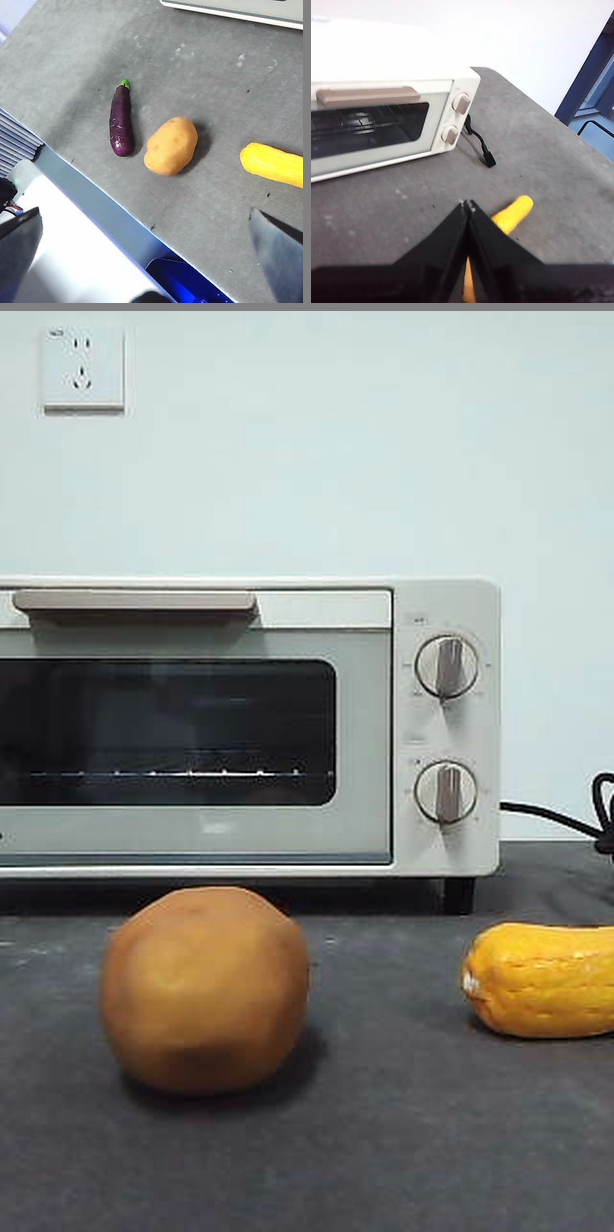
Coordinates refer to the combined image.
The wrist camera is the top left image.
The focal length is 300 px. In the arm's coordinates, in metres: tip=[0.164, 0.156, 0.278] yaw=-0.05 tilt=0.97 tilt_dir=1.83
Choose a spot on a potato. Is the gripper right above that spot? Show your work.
Potato: at (171, 145)
Where the gripper would land: (236, 288)
Error right in the image ≈ -0.051 m
Error up in the image ≈ 0.173 m
Image right, in the arm's axes = (cos(yaw), sin(yaw)) = (cos(-0.05), sin(-0.05)) = (0.999, -0.050)
Image up, in the arm's axes = (-sin(yaw), cos(yaw)) = (0.050, 0.999)
Move = error right * image right + error up * image up = -0.051 * (0.999, -0.050) + 0.173 * (0.050, 0.999) = (-0.042, 0.175) m
Target = tip + move = (0.164, 0.156) + (-0.042, 0.175) = (0.122, 0.331) m
Length of the move = sqrt((-0.042)^2 + 0.175^2) = 0.180 m
Lined up (within 0.02 m)? 0.180 >= 0.02, so no
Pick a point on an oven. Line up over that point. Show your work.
Oven: at (259, 10)
Where the gripper would land: (236, 288)
Error right in the image ≈ 0.096 m
Error up in the image ≈ 0.360 m
Image right, in the arm's axes = (cos(yaw), sin(yaw)) = (cos(-0.05), sin(-0.05)) = (0.999, -0.050)
Image up, in the arm's axes = (-sin(yaw), cos(yaw)) = (0.050, 0.999)
Move = error right * image right + error up * image up = 0.096 * (0.999, -0.050) + 0.360 * (0.050, 0.999) = (0.114, 0.355) m
Target = tip + move = (0.164, 0.156) + (0.114, 0.355) = (0.278, 0.511) m
Length of the move = sqrt(0.114^2 + 0.355^2) = 0.373 m
Already lined up (within 0.02 m)? 0.373 >= 0.02, so no
